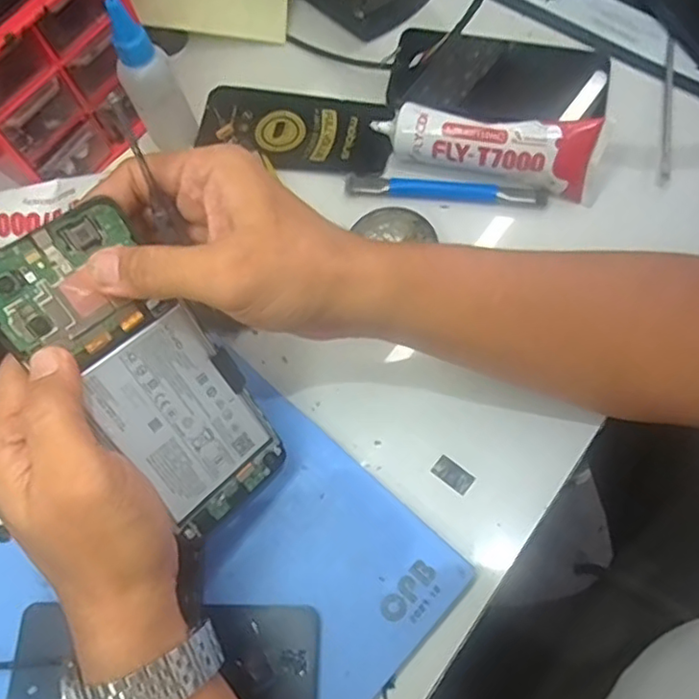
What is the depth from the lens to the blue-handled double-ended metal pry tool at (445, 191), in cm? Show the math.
Edge pixels: (345, 184), (548, 198)
True span across the view ≈ 14.2 cm
Span in the image = sqrt((548 - 345)^2 + (198 - 184)^2) = 203 px
Focal length ≈ 620 px
Distance = focal length * true span / span in the image = 620 * 14.2 / 203 = 43.4 cm
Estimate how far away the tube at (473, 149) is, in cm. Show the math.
Edge pixels: (369, 126), (602, 143)
True span across the view ≈ 15.9 cm
Span in the image = sqrt((602 - 369)^2 + (143 - 126)^2) = 234 px
Distance = focal length * true span / span in the image = 620 * 15.9 / 234 = 42.1 cm
